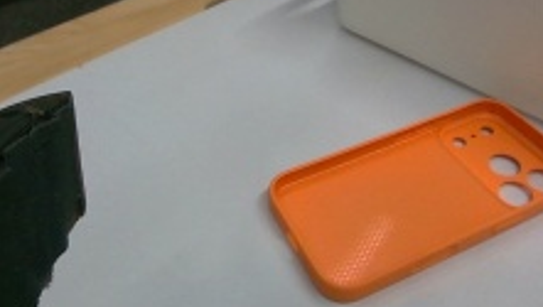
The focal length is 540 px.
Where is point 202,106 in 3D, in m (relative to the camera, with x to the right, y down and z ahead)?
(-0.043, -0.029, 0.332)

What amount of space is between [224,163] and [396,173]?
93 millimetres

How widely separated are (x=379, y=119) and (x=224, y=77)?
10.6 cm

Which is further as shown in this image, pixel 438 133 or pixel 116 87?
pixel 116 87

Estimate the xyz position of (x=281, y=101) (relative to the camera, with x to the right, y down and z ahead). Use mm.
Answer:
(6, -33, 335)

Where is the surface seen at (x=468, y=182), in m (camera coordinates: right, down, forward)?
(0.104, 0.015, 0.283)

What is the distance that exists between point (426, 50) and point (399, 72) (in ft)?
0.076

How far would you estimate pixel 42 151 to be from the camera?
78mm

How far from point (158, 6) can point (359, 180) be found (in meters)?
0.277

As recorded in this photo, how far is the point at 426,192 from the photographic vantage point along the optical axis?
0.912 feet

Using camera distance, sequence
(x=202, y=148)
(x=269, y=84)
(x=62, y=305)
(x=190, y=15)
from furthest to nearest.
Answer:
(x=190, y=15), (x=269, y=84), (x=202, y=148), (x=62, y=305)

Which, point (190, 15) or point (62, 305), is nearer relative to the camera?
point (62, 305)

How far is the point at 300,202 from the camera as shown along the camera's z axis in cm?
27.5

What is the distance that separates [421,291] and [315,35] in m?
0.212

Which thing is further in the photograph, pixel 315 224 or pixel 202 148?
pixel 202 148

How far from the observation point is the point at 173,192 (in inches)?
11.09

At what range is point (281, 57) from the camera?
371mm

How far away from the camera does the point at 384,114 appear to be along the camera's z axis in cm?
32.4

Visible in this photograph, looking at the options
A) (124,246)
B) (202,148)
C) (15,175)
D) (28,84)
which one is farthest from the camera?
(28,84)

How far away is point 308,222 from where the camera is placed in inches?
10.50

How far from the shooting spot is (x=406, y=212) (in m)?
0.270

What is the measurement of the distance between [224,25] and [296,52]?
0.066m

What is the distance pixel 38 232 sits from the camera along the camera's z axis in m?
0.078
